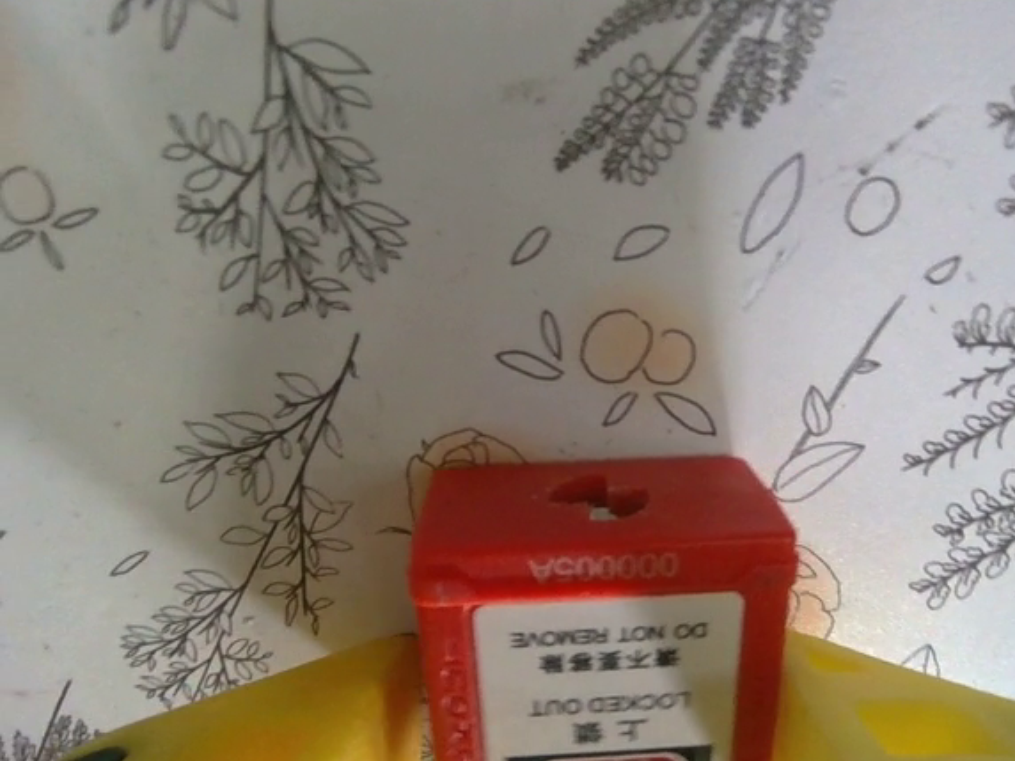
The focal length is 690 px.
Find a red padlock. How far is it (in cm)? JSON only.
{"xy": [602, 628], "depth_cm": 7.2}
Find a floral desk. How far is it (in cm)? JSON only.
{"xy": [533, 201], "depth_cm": 7.4}
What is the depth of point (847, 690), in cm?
7.3
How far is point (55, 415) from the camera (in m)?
0.079
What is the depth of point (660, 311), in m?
0.079
